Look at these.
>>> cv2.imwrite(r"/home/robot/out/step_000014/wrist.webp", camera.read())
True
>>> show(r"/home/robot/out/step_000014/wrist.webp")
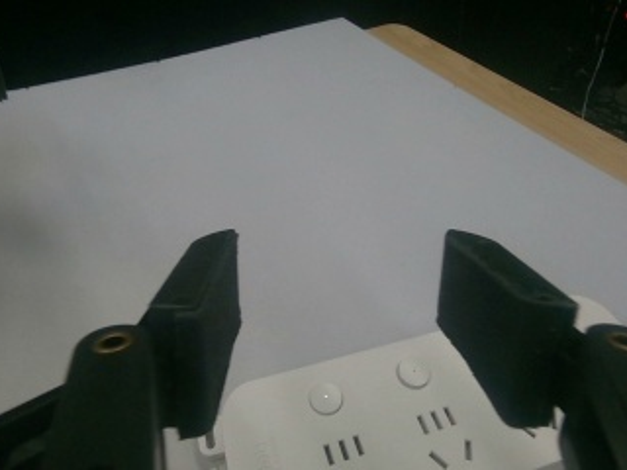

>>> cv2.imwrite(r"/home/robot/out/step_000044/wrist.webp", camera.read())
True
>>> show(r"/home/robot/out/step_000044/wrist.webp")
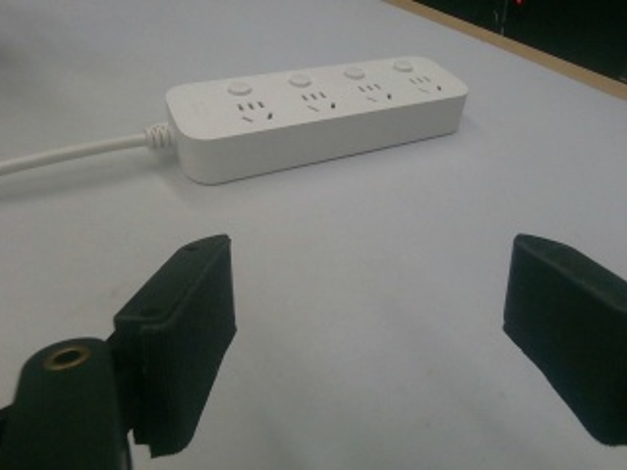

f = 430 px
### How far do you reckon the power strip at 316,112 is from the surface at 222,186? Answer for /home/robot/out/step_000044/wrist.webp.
Around 73 mm.

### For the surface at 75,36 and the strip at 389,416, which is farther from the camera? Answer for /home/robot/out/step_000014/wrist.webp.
The surface at 75,36.

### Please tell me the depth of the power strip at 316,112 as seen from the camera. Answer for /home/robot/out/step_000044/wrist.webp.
Around 260 mm.

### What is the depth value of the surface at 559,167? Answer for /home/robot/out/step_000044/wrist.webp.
Around 301 mm.

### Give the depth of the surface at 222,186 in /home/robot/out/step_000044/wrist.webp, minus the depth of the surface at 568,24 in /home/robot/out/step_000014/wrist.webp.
-1401 mm.

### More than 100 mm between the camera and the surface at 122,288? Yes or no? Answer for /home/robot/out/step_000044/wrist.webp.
Yes.

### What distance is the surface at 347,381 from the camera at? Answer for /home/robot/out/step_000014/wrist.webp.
Around 194 mm.

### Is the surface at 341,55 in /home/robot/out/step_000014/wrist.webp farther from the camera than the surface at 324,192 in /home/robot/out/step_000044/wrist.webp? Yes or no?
Yes.

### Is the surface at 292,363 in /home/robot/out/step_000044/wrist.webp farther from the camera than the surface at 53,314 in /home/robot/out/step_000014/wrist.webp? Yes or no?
No.

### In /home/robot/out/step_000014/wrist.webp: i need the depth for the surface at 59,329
Around 233 mm.

